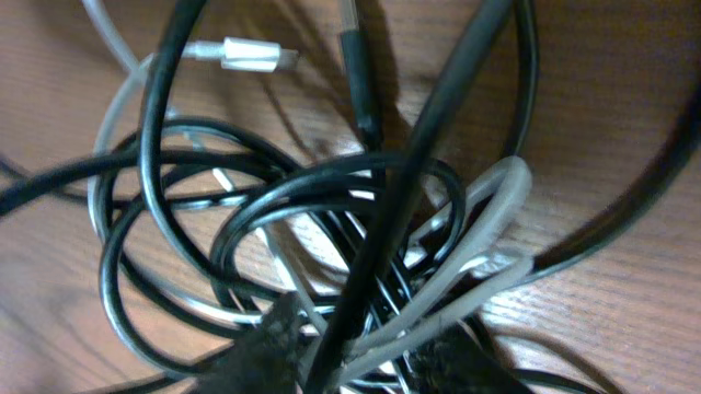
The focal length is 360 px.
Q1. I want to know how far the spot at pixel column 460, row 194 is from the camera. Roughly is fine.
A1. 10 centimetres

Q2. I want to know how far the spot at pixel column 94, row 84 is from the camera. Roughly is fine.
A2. 16 centimetres

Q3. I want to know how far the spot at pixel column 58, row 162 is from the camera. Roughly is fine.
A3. 18 centimetres

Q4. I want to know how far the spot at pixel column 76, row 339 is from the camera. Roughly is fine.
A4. 23 centimetres

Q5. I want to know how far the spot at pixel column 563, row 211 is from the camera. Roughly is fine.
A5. 11 centimetres

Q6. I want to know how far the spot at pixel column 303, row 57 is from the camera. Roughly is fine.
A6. 12 centimetres

